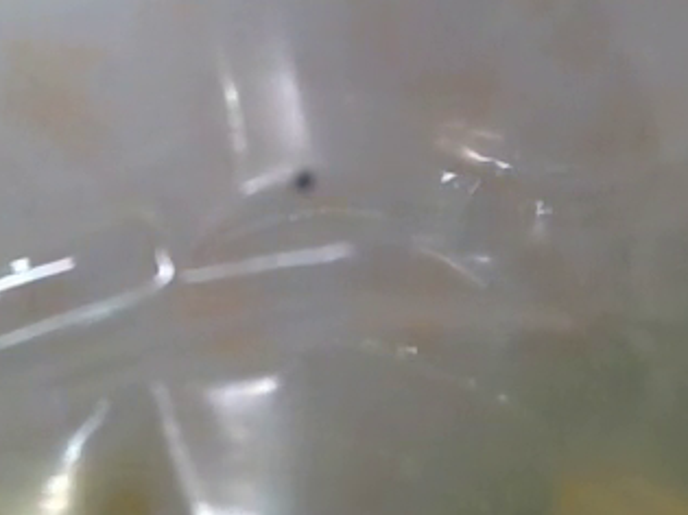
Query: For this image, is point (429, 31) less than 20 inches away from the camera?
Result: Yes
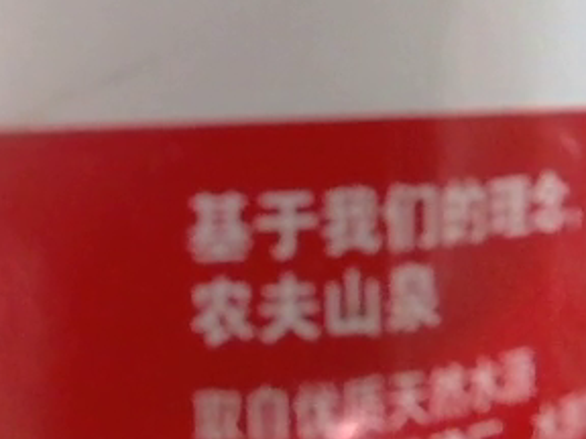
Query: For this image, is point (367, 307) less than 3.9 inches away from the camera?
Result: Yes
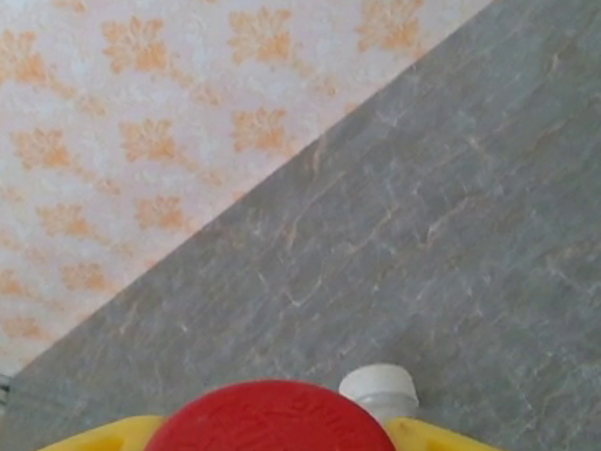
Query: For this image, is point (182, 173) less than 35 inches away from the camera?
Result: Yes
